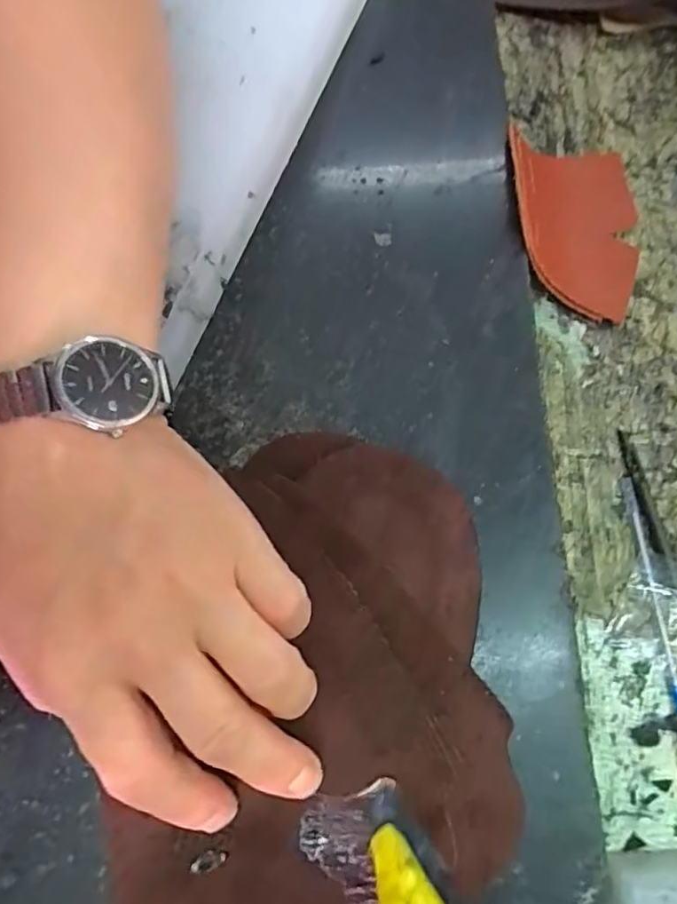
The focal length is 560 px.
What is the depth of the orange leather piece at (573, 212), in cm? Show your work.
Edge pixels: (510, 124), (620, 322)
True size ≈ 11.4 cm
Size in pixels = √((620 − 510)² + (322 − 124)²) = 227 px
Depth = focal length × true size / size in pixels = 560 × 11.4 / 227 = 28.1 cm
